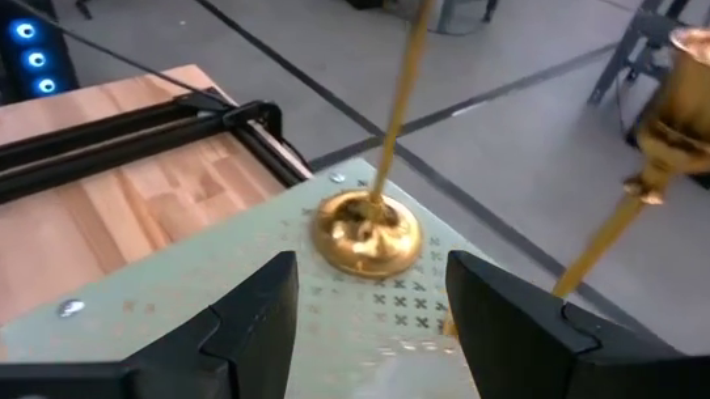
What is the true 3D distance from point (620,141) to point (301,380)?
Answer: That's roughly 2.71 m.
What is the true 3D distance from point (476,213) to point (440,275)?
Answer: That's roughly 1.64 m.
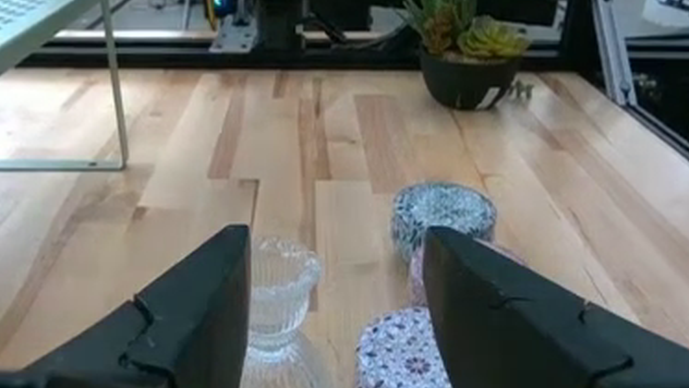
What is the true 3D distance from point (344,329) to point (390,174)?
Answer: That's roughly 0.19 m.
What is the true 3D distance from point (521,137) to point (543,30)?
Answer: That's roughly 0.32 m.
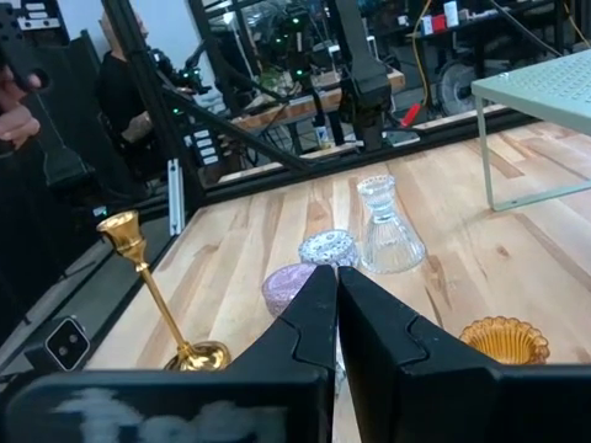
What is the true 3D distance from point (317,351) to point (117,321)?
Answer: That's roughly 0.50 m.
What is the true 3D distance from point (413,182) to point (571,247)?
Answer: That's roughly 0.27 m.
